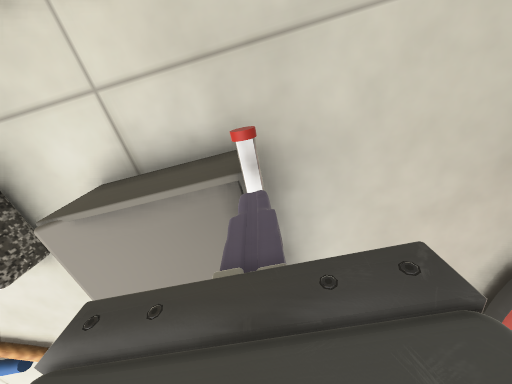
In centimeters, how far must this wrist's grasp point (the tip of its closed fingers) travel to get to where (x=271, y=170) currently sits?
14.3

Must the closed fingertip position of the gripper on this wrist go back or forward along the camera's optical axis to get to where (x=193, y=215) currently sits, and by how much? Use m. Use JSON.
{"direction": "forward", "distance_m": 0.113}

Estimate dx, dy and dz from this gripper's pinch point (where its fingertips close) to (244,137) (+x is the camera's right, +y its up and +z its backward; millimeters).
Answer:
(-8, 48, 3)

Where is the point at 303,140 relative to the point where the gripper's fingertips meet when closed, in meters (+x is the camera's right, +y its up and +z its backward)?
(0.063, 0.076, -0.119)

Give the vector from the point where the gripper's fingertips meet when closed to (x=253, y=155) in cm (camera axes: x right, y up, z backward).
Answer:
(-0.2, 3.8, -1.3)

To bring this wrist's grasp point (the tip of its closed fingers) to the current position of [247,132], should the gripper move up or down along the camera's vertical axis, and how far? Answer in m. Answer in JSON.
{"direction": "up", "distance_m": 0.052}

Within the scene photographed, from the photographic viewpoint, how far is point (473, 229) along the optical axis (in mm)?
333

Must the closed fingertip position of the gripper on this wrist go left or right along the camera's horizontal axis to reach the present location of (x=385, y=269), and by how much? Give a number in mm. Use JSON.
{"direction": "right", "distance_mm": 34}

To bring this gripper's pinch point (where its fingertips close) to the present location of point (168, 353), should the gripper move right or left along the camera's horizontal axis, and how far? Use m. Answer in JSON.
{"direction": "left", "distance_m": 0.021}

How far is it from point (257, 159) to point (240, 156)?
0.014m

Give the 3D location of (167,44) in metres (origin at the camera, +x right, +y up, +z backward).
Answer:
(-0.097, 0.162, -0.226)

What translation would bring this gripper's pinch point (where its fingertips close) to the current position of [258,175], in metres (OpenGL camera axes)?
(0.002, 0.022, -0.020)

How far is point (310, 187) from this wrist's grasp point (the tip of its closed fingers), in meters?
0.168

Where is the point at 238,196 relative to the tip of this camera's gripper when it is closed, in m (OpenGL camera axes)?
(-0.024, 0.002, -0.137)

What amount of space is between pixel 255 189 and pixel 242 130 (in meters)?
0.052

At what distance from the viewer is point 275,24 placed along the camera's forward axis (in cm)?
21.9

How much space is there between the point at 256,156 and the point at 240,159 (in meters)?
0.013

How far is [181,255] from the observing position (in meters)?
0.272

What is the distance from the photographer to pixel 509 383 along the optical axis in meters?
0.032

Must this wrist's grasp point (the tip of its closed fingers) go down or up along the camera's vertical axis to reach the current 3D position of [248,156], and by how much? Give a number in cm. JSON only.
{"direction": "up", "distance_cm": 3.7}
